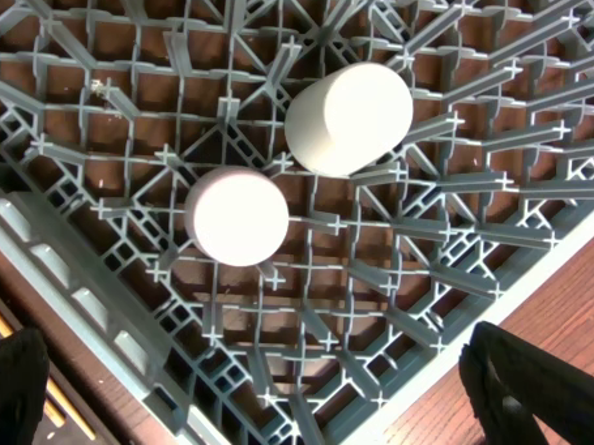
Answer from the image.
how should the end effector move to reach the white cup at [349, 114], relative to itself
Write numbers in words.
right two inches / up one inch / forward seven inches
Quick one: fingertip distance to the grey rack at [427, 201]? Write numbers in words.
twelve inches
